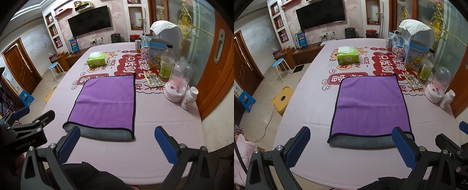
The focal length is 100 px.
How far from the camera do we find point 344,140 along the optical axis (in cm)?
28.7

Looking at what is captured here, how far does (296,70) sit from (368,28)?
192.3 cm

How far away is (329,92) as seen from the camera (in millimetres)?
451

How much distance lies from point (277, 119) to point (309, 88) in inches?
51.60

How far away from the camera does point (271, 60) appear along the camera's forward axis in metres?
2.496

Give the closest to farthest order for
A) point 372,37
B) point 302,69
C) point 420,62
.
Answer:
point 420,62 → point 372,37 → point 302,69

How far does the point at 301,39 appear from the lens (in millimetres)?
1943

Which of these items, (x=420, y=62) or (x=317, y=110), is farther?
(x=420, y=62)

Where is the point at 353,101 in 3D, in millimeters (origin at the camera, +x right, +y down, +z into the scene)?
(10, 24, 394)

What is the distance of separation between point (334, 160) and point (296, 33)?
2.762 m

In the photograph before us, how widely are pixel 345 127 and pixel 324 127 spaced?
7.8 centimetres

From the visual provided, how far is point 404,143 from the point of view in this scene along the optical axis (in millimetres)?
76

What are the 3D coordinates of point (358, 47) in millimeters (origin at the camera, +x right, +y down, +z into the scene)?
(64, -407, 760)

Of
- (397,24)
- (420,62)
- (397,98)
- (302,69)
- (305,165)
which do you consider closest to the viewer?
(305,165)

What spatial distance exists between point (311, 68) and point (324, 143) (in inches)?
19.96

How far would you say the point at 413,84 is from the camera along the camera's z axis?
16.69 inches

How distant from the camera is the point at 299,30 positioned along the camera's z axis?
1.785 meters

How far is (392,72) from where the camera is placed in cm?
50.7

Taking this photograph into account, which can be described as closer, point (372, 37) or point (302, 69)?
point (372, 37)

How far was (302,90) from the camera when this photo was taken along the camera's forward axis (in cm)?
48.4

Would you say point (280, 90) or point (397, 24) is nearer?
point (397, 24)

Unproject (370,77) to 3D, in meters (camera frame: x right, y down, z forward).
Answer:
(0.097, -0.090, 0.484)

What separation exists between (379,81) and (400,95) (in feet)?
0.401
